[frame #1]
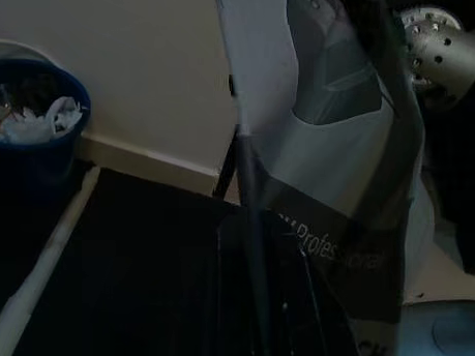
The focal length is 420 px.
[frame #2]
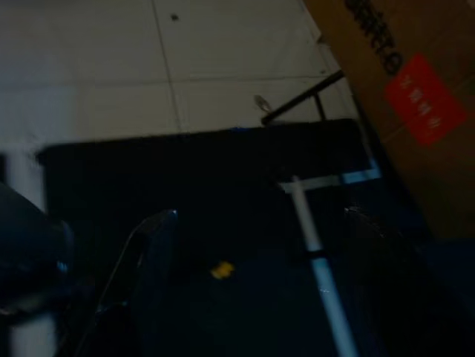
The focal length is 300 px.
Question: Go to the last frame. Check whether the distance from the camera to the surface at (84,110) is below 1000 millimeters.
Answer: yes

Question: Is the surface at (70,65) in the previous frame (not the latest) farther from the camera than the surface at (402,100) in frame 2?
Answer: yes

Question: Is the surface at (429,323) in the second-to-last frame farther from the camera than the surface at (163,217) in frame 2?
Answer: yes

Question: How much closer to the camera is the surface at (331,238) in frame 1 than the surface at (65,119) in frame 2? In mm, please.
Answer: 701 millimeters

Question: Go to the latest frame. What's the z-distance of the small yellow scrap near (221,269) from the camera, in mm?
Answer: 704 millimeters

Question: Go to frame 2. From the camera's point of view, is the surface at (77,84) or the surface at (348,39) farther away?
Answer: the surface at (77,84)

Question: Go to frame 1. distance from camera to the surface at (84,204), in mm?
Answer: 1054 millimeters

